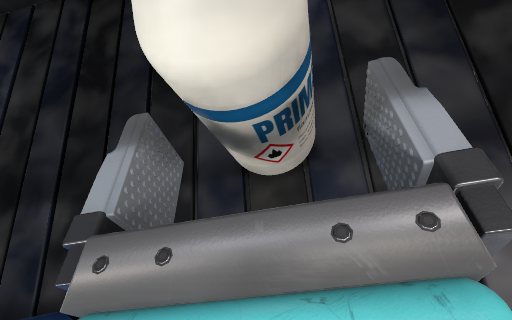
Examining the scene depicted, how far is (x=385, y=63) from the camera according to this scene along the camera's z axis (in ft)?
0.34

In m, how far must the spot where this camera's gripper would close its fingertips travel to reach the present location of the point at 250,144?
0.03

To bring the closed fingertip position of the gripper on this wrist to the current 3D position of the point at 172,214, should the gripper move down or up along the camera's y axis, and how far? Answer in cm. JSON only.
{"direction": "down", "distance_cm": 4.4}

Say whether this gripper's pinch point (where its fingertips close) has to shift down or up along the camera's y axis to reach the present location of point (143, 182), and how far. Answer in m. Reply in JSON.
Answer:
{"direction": "down", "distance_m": 0.028}

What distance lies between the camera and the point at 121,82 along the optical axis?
0.29m

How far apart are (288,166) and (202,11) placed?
0.14 metres

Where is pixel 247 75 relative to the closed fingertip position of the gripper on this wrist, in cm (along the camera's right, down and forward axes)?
(-0.5, -1.2, -2.9)

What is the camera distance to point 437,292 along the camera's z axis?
50mm

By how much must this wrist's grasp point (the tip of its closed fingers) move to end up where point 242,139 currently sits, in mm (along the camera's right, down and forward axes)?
(-9, 8, 20)

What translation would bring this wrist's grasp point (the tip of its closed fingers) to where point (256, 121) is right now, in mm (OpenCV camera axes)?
(-2, 0, 2)

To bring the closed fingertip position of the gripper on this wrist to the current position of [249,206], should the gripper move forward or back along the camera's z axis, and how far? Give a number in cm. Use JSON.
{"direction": "forward", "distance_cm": 9.3}

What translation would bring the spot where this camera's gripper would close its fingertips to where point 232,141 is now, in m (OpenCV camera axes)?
(-0.015, 0.008, 0.026)

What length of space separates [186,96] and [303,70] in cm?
5.3

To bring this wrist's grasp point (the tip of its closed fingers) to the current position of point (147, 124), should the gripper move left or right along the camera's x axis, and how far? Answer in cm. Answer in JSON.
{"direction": "left", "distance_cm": 5.0}

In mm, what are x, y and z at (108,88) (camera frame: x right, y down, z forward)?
(-158, -77, 296)

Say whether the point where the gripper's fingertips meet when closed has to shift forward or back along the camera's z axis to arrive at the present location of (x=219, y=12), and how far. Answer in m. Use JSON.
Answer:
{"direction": "back", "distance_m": 0.045}

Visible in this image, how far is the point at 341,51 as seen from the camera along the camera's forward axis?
25.0 cm

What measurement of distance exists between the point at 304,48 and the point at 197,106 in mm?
53

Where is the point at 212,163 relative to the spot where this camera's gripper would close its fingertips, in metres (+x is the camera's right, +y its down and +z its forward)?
(-0.040, 0.022, 0.107)

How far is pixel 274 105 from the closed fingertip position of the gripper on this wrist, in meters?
0.01
